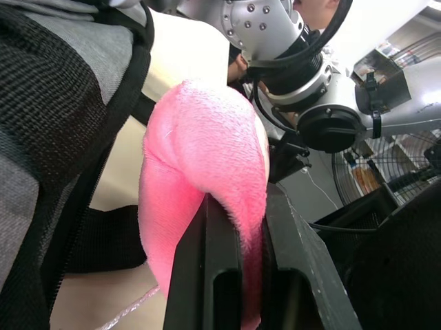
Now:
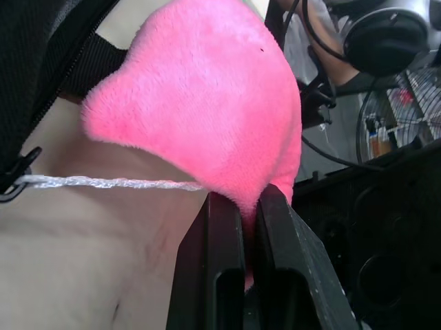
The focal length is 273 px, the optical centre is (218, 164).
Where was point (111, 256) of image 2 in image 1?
out of view
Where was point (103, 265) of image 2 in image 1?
out of view
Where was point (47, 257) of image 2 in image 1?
out of view
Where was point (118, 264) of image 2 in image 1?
out of view
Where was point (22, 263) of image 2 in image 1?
out of view
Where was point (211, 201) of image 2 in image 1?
on the gripper
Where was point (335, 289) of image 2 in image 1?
on the gripper
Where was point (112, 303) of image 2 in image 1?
out of view
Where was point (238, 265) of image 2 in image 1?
on the gripper
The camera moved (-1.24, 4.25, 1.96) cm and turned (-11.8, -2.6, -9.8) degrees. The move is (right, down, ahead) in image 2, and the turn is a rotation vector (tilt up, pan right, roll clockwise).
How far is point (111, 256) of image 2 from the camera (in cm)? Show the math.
Same point in image 1: out of view, so can't triangulate
Depth: about 9.3 cm
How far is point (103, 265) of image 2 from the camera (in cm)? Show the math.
Same point in image 1: out of view, so can't triangulate
Depth: about 9.1 cm
